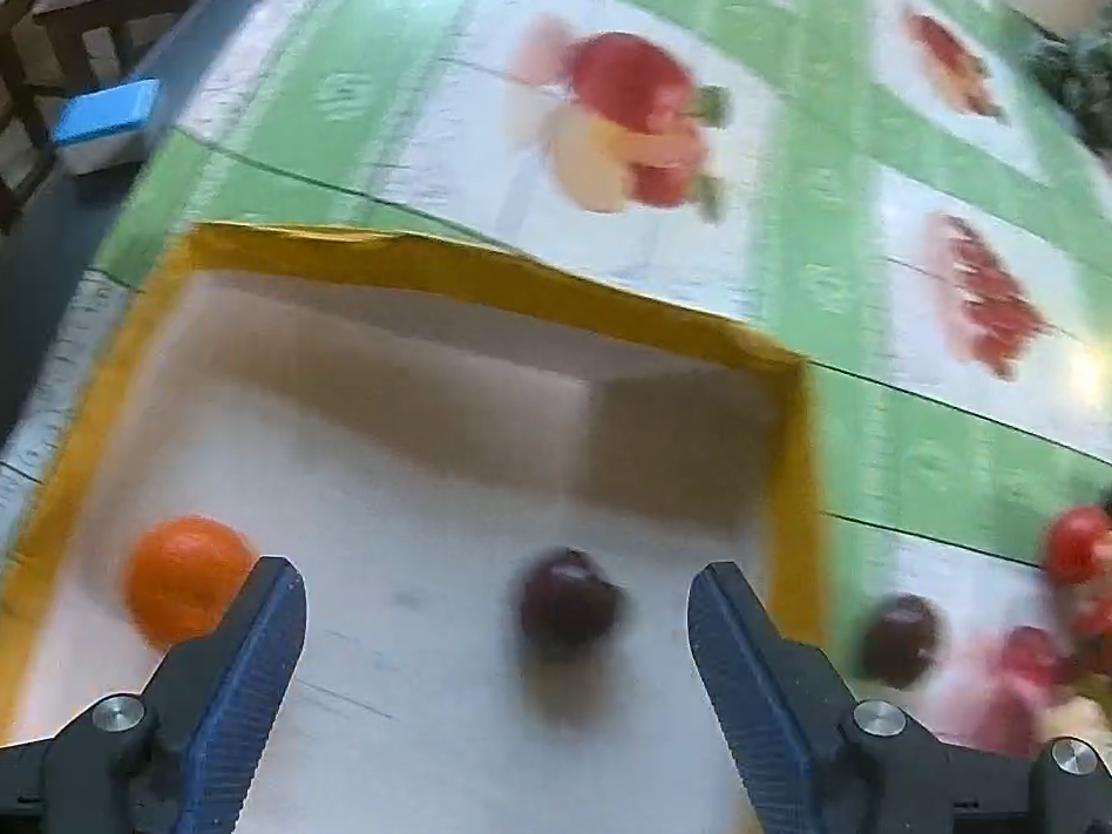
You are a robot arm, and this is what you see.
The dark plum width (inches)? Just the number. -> 1.0
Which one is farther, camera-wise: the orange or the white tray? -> white tray
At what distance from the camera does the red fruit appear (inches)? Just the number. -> 7.8
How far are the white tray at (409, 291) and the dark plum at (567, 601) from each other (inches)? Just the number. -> 3.8
